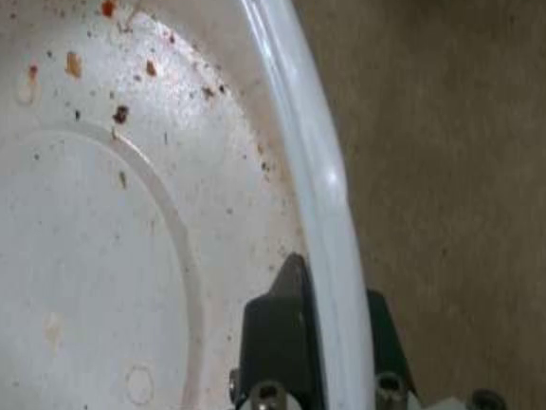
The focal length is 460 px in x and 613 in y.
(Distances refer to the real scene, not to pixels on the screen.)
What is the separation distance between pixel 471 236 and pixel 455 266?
0.038 m

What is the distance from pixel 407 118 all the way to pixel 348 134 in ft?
0.287

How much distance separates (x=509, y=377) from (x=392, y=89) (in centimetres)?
34.4

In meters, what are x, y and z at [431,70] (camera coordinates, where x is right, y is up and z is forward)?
(0.228, 0.143, 0.673)

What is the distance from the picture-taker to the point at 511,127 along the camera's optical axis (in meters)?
0.631

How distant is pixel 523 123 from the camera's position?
2.051 ft

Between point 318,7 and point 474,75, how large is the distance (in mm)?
244

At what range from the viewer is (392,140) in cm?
69.2

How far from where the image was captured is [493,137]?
0.640 m

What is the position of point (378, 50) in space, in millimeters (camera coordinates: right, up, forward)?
(158, 170, 700)

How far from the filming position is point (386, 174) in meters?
0.694

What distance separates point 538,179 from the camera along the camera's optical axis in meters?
0.616

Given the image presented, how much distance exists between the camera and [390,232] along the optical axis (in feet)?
2.268

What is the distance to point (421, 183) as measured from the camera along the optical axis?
0.675 meters

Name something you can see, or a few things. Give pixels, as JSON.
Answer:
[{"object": "white container", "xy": [51, 282]}]
